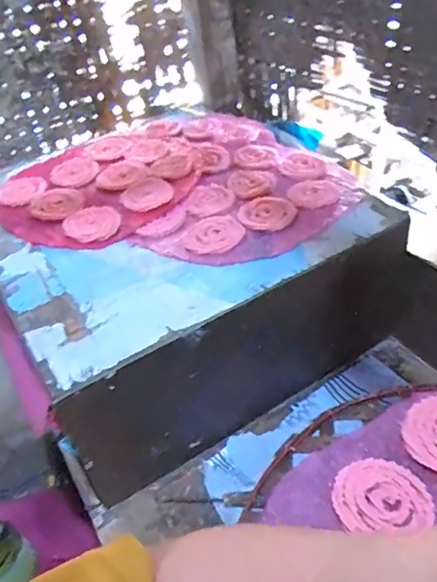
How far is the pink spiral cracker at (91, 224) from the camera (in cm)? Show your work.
Opposite edges: (62, 228), (121, 217)
Actual span ≈ 9.0 cm
Span in the image = √((121 - 62)² + (228 - 217)²) = 60 px
Focal length ≈ 500 px
Distance = focal length · actual span / span in the image = 500 · 9.0 / 60 = 75.0 cm
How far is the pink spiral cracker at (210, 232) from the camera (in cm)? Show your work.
Opposite edges: (181, 238), (246, 232)
Actual span ≈ 9.1 cm
Span in the image = √((246 - 181)² + (238 - 232)²) = 65 px
Distance = focal length · actual span / span in the image = 500 · 9.1 / 65 = 70.0 cm
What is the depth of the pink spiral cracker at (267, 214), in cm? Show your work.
Opposite edges: (237, 213), (297, 213)
Actual span ≈ 8.8 cm
Span in the image = 297 - 237 = 60 px
Distance = focal length · actual span / span in the image = 500 · 8.8 / 60 = 73.3 cm
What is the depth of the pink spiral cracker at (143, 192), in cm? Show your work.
Opposite edges: (123, 205), (171, 184)
Actual span ≈ 8.2 cm
Span in the image = √((171 - 123)² + (205 - 184)²) = 52 px
Distance = focal length · actual span / span in the image = 500 · 8.2 / 52 = 78.8 cm
